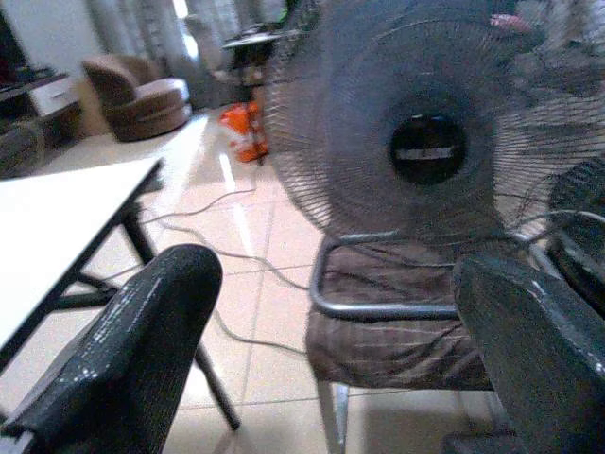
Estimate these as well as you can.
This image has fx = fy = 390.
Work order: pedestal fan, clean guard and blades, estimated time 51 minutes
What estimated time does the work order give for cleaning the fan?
The work order gives an estimated time of 51 minutes.

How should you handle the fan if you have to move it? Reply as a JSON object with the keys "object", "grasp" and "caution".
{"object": "fan", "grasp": "hold it by its stand or frame, not by the thin wire guard", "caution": "make sure it is switched off and unplugged, and keep fingers away from the blades"}

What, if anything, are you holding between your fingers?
Nothing at all

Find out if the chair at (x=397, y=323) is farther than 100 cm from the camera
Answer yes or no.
no

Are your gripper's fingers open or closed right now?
My gripper is open, with a wide gap between its two fingers.

